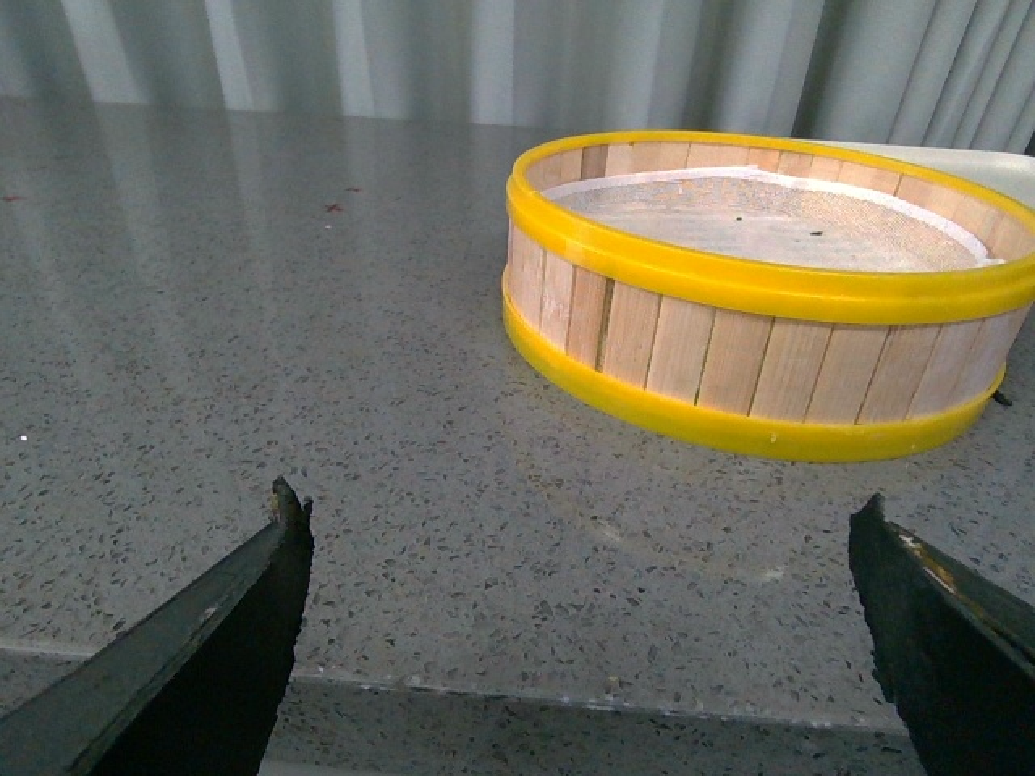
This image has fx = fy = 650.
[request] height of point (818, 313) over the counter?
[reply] 55 mm
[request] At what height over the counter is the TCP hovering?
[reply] 62 mm
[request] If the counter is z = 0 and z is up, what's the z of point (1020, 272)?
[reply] 63 mm
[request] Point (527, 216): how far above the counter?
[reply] 60 mm
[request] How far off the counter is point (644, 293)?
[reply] 51 mm
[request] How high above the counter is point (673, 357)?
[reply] 31 mm
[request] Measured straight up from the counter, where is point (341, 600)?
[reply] 0 mm
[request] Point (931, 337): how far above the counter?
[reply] 47 mm
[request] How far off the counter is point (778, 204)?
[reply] 32 mm
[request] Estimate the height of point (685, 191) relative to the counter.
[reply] 34 mm
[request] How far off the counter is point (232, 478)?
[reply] 0 mm
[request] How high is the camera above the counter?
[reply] 135 mm
